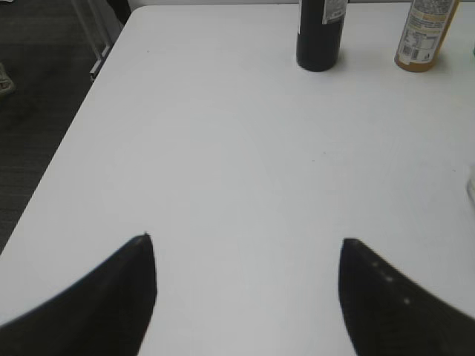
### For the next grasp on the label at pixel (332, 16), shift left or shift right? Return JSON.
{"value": "right"}

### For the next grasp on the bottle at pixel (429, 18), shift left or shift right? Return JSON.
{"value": "right"}

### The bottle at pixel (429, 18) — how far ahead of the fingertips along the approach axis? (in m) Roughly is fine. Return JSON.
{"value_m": 0.38}

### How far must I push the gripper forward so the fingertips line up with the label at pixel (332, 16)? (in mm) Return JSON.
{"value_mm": 395}

